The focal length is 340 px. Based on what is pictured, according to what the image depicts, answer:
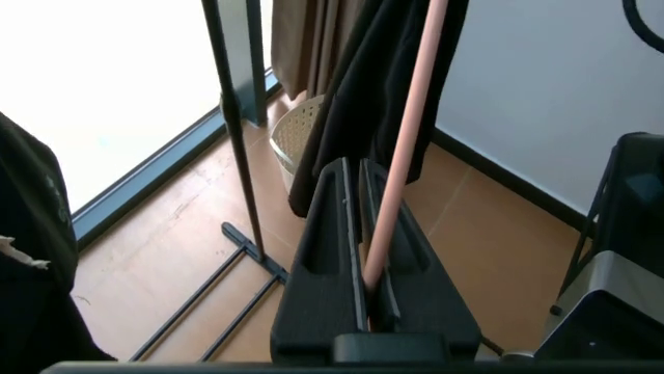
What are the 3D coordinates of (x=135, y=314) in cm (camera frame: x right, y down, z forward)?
(-64.9, 42.5, 112.0)

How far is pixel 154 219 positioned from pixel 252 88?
2.121 feet

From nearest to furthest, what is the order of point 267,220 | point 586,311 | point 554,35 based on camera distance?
point 586,311, point 554,35, point 267,220

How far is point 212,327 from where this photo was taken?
3.685ft

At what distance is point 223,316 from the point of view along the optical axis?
1.146 meters

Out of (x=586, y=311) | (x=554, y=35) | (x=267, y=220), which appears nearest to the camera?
(x=586, y=311)

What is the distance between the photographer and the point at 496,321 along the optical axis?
4.052 ft

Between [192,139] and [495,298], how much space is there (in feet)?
4.529

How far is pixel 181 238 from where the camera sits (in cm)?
127.1

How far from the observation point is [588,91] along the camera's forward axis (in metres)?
1.092

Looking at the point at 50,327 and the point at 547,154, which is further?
the point at 547,154

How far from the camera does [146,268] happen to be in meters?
1.199

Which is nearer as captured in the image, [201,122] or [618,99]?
[618,99]

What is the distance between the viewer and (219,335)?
1114 millimetres

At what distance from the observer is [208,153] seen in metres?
1.482

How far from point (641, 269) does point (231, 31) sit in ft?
4.122

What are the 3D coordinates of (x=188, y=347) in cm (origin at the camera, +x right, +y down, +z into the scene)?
(-45.7, 51.8, 108.5)

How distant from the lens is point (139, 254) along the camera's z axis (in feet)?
4.018

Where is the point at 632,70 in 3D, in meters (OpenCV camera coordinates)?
(0.885, -0.341, 0.982)

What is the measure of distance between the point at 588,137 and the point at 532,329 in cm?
72.3

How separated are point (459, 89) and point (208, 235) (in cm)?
115.8

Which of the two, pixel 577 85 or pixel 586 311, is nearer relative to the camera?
pixel 586 311

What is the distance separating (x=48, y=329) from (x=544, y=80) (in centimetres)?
142.1
